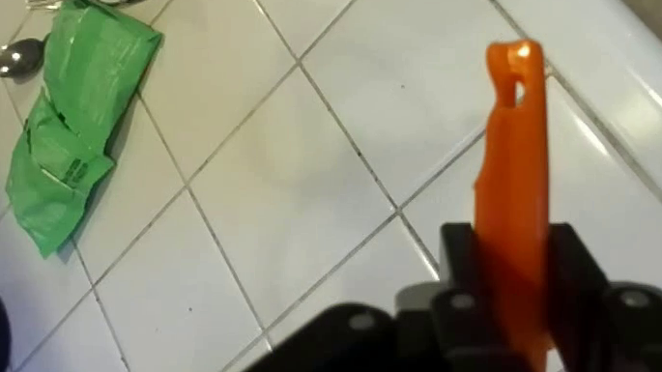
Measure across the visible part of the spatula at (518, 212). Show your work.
Actual size ≈ 1.6 cm
Edges: (474, 213), (548, 212)
Size in pixels = √((548 − 474)² + (213 − 212)²) = 74 px
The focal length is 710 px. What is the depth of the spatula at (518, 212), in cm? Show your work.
Distance = focal length × actual size / size in pixels = 710 × 1.6 / 74 = 15.4 cm
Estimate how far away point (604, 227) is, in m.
0.315
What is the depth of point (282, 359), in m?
0.110
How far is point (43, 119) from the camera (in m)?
0.501
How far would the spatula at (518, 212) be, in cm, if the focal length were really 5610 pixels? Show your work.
Distance = focal length × actual size / size in pixels = 5610 × 1.6 / 74 = 121.3 cm
